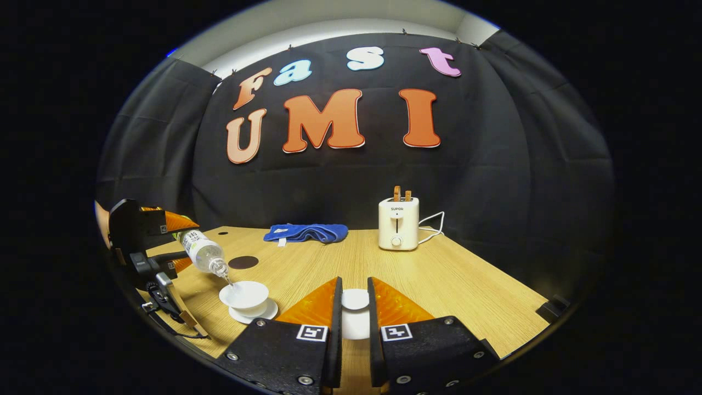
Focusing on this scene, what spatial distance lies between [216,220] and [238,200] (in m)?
0.28

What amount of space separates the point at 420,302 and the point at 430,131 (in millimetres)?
642

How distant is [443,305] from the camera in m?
0.21

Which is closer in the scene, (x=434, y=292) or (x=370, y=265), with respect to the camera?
(x=434, y=292)

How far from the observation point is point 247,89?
686mm

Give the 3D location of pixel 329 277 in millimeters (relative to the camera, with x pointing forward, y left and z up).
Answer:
(371, 54, -199)

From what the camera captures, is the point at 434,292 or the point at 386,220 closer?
the point at 434,292

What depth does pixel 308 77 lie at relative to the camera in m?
0.62

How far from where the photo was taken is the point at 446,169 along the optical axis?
609 millimetres

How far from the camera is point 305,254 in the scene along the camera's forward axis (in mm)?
515

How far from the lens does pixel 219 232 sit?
0.73 meters

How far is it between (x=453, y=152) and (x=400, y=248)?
0.47 meters

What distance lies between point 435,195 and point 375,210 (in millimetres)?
259

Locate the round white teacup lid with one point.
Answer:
[355, 300]

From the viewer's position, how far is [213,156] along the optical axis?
77.4 centimetres

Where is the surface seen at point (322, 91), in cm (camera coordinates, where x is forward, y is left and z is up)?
(63.1, 13.6, 56.5)

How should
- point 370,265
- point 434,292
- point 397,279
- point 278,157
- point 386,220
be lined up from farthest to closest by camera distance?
point 278,157 → point 386,220 → point 370,265 → point 397,279 → point 434,292

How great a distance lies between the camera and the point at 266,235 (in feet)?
2.21
